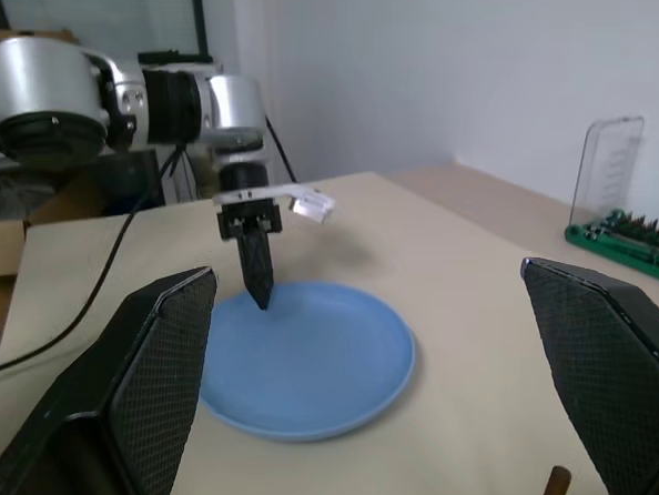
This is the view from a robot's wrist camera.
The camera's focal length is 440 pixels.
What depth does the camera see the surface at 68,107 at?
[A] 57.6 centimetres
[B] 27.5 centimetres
B

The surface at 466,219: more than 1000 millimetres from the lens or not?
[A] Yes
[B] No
B

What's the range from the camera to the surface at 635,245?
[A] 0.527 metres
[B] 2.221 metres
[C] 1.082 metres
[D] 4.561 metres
A

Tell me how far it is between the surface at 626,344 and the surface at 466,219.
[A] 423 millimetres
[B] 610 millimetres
B

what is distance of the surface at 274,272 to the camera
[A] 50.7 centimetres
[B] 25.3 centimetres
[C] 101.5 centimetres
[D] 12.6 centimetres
A

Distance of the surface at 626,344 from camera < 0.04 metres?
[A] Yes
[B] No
B

